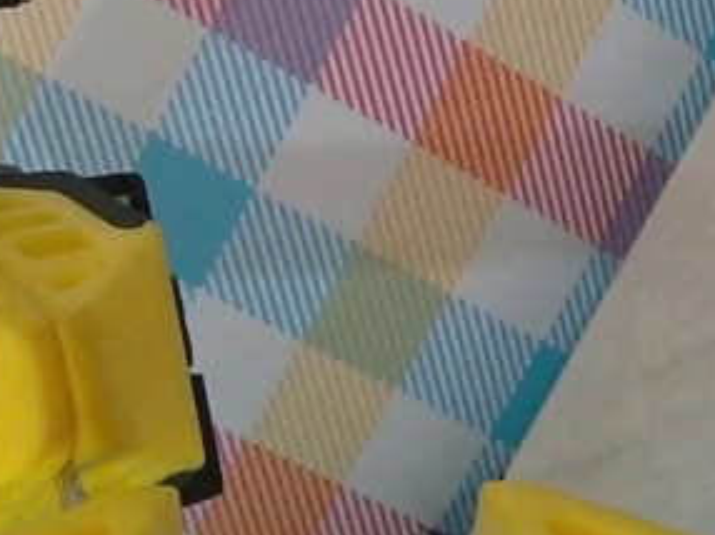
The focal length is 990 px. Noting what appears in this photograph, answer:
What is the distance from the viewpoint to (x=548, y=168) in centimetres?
77.2

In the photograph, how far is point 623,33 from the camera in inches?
30.00

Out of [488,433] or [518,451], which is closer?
[518,451]

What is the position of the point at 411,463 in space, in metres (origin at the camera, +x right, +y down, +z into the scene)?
(0.042, 0.154, 0.802)

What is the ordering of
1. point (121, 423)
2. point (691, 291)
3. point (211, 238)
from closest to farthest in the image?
point (121, 423), point (691, 291), point (211, 238)

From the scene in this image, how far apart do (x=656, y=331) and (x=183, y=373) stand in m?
0.558

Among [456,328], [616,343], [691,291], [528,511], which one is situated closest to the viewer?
[528,511]

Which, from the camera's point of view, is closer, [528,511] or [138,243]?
[528,511]

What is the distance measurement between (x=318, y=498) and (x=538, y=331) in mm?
218

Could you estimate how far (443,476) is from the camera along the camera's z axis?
0.809m

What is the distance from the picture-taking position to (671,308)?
64.0 cm

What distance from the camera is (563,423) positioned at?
69.4cm

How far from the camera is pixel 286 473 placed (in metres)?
0.783

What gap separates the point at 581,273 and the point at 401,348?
15.6cm

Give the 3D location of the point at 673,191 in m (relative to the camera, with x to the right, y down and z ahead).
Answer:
(0.222, -0.055, 0.700)

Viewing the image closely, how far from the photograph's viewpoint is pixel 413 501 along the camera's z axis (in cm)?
80.9

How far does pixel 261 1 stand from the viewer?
0.705m

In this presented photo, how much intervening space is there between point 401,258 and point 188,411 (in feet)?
2.099

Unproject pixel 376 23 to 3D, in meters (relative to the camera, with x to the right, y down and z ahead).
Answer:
(0.014, -0.183, 0.724)

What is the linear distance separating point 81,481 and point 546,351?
28.31 inches

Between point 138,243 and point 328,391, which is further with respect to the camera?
point 328,391

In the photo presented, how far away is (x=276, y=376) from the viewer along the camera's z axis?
0.765m

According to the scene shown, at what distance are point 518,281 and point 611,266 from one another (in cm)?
7.7
